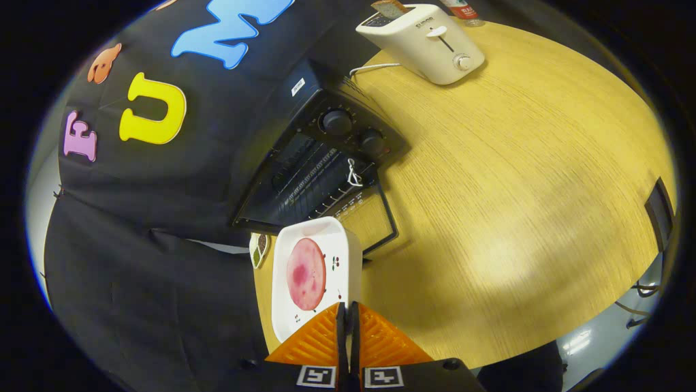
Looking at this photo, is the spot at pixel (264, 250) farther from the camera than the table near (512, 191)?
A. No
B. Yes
B. Yes

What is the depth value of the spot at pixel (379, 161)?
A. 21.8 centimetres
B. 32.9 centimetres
B. 32.9 centimetres

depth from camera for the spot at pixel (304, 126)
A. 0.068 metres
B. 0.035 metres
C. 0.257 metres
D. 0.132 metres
C. 0.257 metres

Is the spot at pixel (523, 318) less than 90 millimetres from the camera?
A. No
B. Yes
A. No

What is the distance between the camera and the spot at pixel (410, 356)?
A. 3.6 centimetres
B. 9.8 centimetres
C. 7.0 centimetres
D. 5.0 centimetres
C. 7.0 centimetres

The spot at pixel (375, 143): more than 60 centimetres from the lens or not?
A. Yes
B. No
B. No

